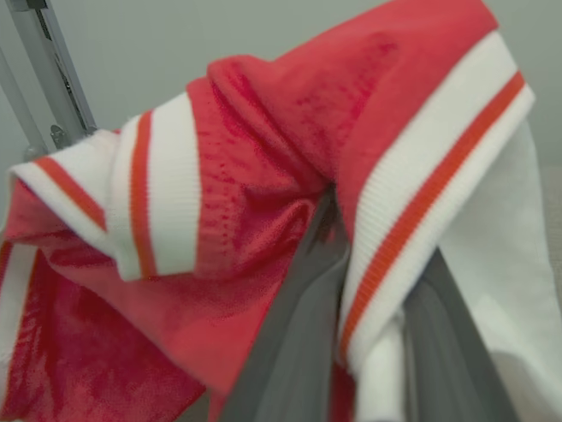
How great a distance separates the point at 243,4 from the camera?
670mm

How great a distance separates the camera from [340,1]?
1.995 ft

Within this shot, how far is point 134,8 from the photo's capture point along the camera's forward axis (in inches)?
29.29

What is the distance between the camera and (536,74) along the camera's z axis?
22.02 inches

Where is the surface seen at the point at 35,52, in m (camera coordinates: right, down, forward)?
(-0.464, -0.304, 0.846)

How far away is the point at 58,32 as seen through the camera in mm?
829

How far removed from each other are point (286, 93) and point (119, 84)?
2.779 feet

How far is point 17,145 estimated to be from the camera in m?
0.831

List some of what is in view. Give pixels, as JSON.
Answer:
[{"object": "garment", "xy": [254, 217]}]

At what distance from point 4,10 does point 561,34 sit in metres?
0.910

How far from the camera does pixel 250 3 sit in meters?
0.664

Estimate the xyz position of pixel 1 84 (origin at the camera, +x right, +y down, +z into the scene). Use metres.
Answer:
(-0.479, -0.221, 0.779)

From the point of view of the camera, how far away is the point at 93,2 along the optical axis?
30.15 inches
